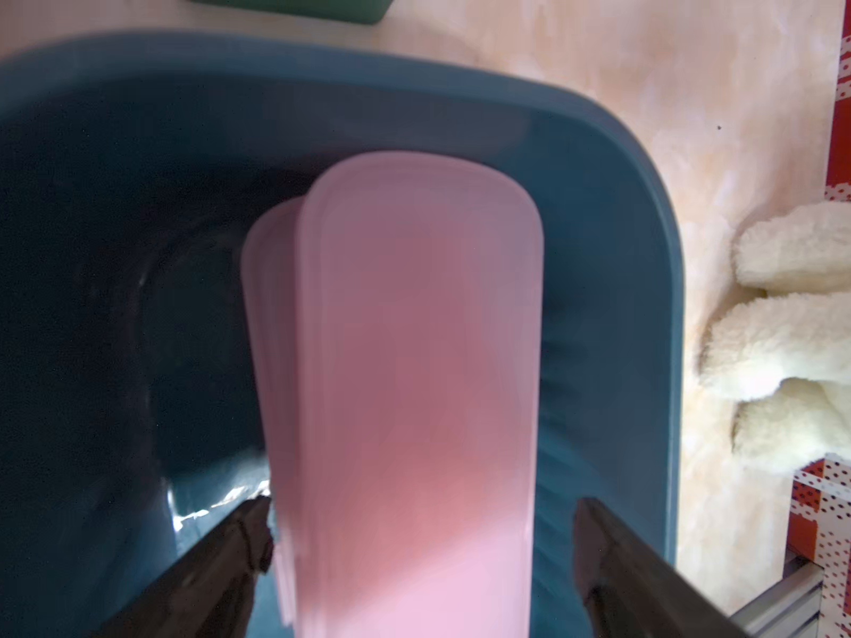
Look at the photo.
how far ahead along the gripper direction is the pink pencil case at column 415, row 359 2 centimetres
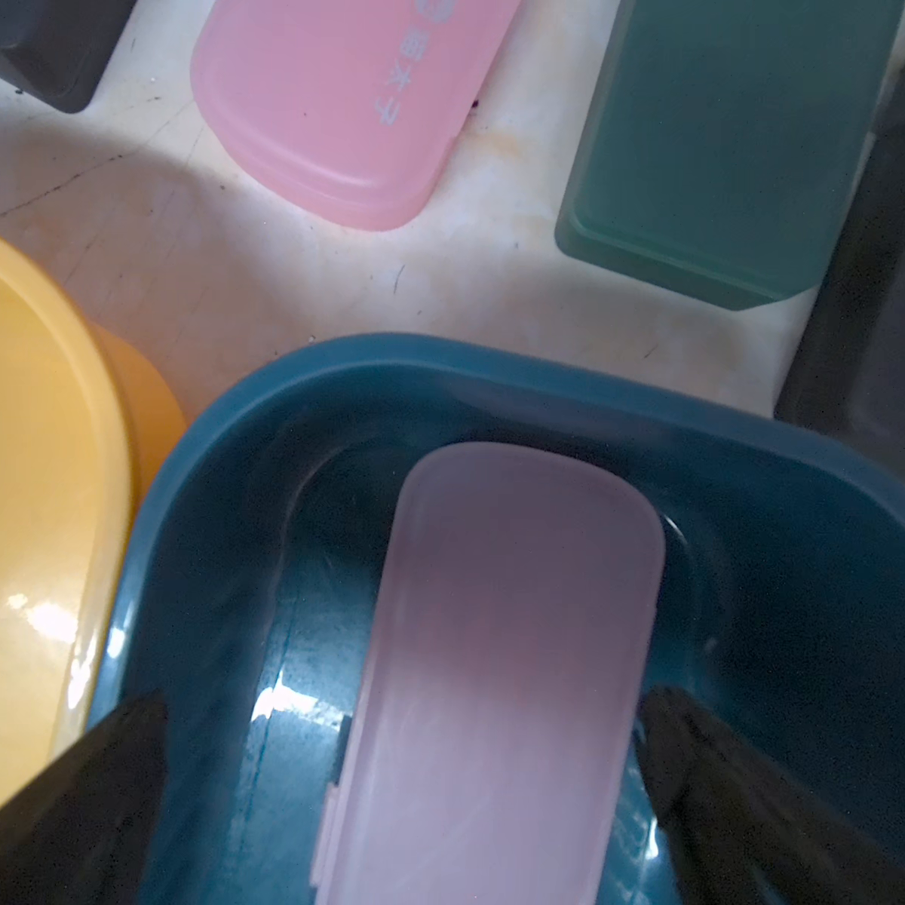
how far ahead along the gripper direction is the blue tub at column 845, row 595 3 centimetres
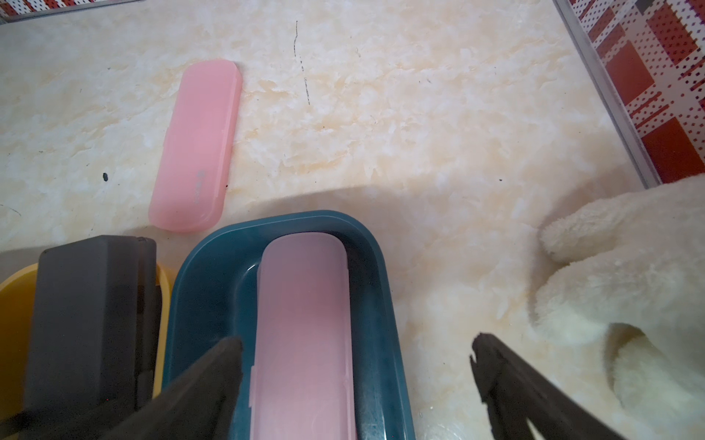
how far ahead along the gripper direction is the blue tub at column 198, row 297 10 centimetres
